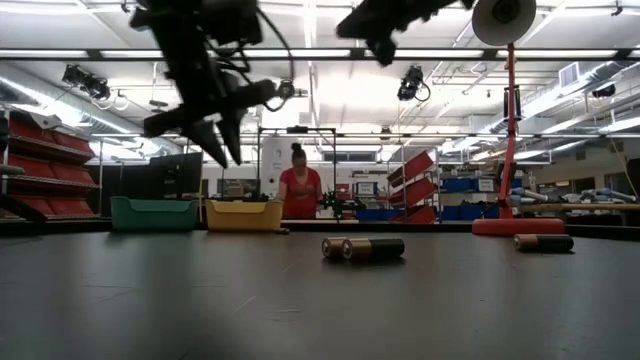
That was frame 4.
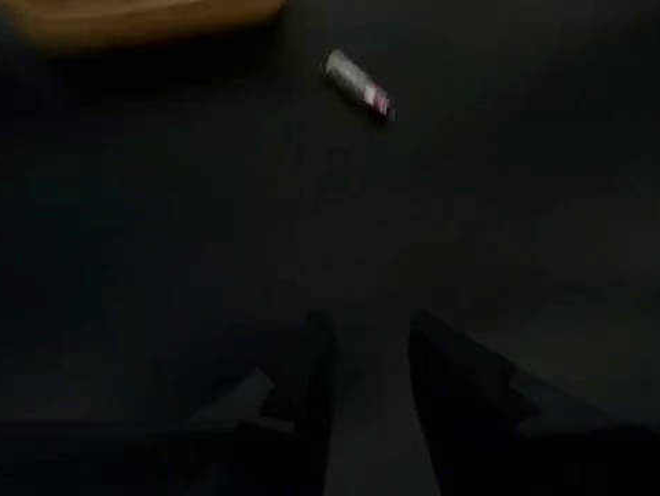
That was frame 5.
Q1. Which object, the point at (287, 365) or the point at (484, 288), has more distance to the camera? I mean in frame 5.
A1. point at (484, 288)

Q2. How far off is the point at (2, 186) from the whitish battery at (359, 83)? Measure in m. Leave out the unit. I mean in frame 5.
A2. 0.181

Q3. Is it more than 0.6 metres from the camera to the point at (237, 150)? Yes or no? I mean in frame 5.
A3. No.

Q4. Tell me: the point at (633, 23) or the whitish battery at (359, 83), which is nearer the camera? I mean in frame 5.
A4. whitish battery at (359, 83)

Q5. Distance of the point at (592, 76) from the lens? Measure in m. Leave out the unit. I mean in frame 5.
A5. 0.262

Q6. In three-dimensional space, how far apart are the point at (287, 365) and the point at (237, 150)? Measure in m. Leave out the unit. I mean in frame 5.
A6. 0.166

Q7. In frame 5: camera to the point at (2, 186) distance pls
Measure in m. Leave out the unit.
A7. 0.201

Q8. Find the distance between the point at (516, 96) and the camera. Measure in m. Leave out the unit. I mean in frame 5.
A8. 0.251

